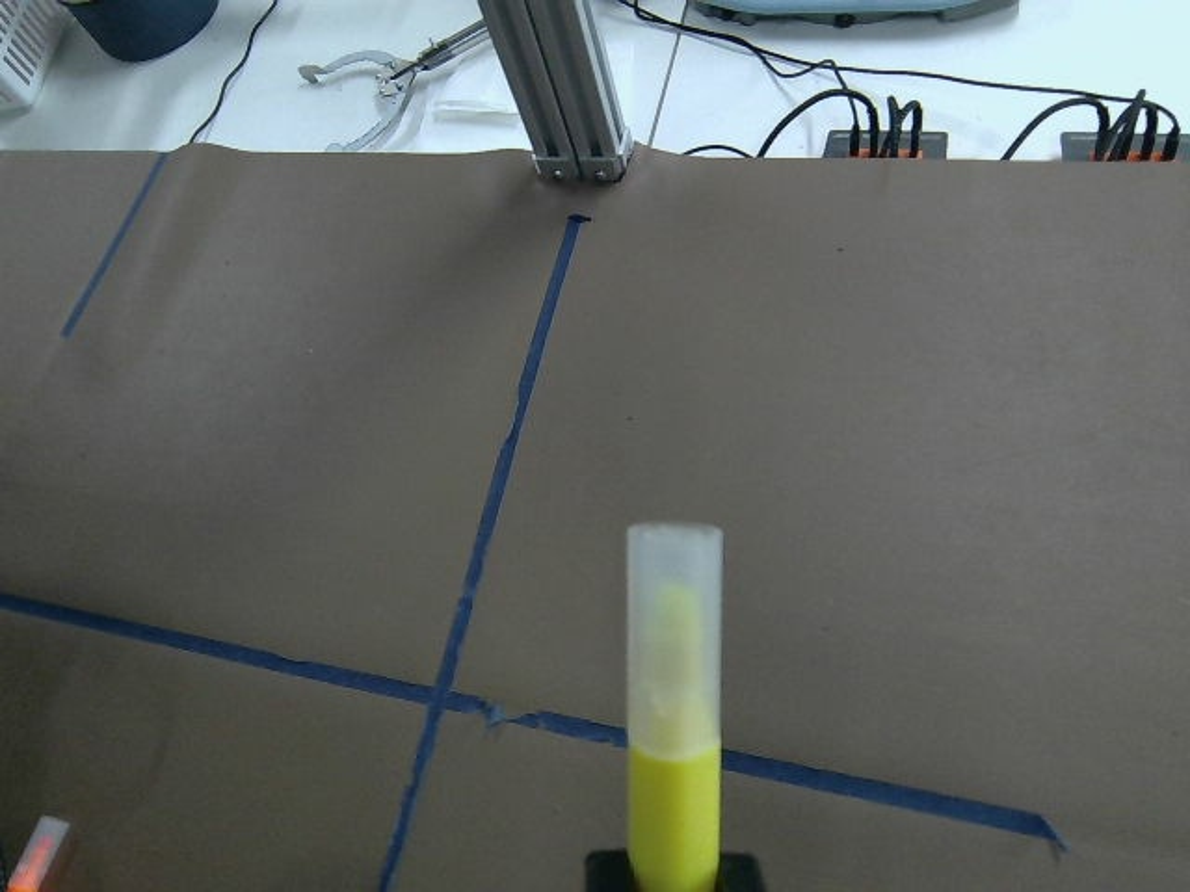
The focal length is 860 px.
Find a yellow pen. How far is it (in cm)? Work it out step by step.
Location: (675, 558)
Opposite edges: (630, 707), (719, 708)
Apparent size = sqrt((719 - 630)^2 + (708 - 707)^2) = 89 px
Real size ≈ 1.4 cm
Distance = focal length * real size / apparent size = 860 * 1.4 / 89 = 13.5 cm
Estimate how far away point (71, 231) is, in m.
0.735
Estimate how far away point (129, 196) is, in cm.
73.8
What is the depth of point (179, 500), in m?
0.583
